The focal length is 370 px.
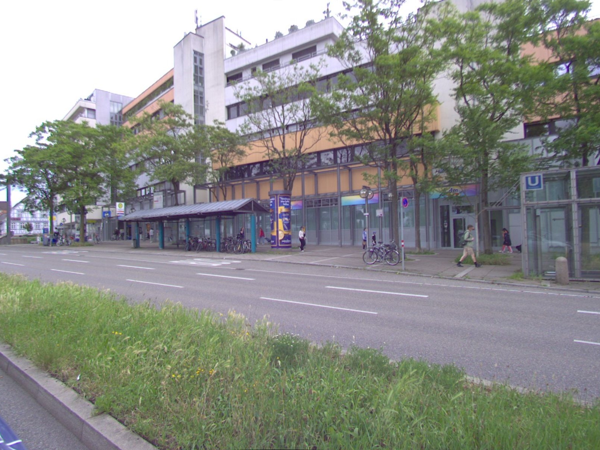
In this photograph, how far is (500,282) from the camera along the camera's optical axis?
489 inches

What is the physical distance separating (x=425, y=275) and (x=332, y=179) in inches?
771

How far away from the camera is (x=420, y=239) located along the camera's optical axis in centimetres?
2413

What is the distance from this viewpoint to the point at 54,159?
110 ft

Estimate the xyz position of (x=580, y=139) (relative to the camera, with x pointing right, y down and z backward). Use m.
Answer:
(9.97, -2.96, -13.87)

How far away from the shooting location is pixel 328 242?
109 feet

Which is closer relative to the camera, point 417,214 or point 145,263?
point 145,263

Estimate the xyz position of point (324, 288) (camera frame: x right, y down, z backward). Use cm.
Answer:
(70, 184, -1118)

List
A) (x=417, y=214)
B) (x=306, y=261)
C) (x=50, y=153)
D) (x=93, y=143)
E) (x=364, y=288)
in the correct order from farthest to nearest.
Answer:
1. (x=93, y=143)
2. (x=50, y=153)
3. (x=417, y=214)
4. (x=306, y=261)
5. (x=364, y=288)

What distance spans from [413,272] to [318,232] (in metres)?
18.7

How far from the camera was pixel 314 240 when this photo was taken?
1338 inches

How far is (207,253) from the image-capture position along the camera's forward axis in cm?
2702

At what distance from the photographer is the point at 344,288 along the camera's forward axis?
11.3 meters

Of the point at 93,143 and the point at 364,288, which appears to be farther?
the point at 93,143

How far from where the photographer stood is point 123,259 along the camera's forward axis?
79.5 feet

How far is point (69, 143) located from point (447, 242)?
35154 millimetres

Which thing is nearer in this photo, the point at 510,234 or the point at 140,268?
the point at 140,268

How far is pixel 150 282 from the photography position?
11.9 metres

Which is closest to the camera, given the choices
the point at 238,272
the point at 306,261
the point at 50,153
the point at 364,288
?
the point at 364,288

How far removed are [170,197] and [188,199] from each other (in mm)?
3372

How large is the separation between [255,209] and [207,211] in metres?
3.49

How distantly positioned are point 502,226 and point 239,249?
19.3 m

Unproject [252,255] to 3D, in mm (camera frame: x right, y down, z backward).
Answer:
(-3210, 1976, -25101)
